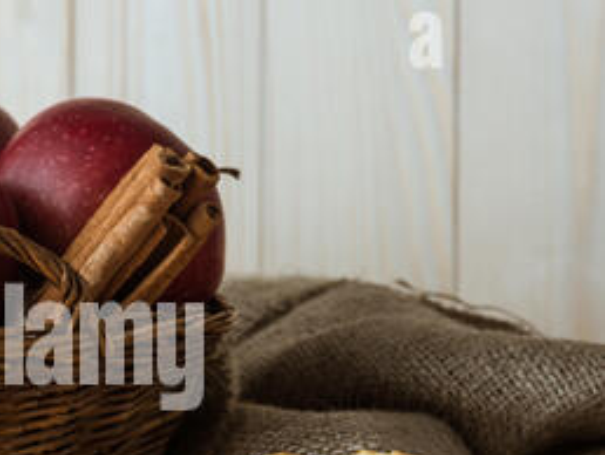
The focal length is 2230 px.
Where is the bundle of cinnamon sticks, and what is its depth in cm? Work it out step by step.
Location: (146, 228)
Edge pixels: (57, 301), (207, 160)
Span in pixels = sqrt((207 - 57)^2 + (301 - 160)^2) = 206 px
Physical span: about 5.7 cm
Distance from the camera = focal length * physical span / span in pixels = 2230 * 5.7 / 206 = 61.7 cm
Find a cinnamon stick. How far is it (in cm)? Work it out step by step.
Location: (125, 221)
Edge pixels: (57, 301), (177, 155)
Span in pixels = sqrt((177 - 57)^2 + (301 - 155)^2) = 189 px
Physical span: about 5.2 cm
Distance from the camera = focal length * physical span / span in pixels = 2230 * 5.2 / 189 = 61.4 cm
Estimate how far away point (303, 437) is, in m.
0.685
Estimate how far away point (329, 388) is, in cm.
75.1
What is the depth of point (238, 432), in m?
0.697
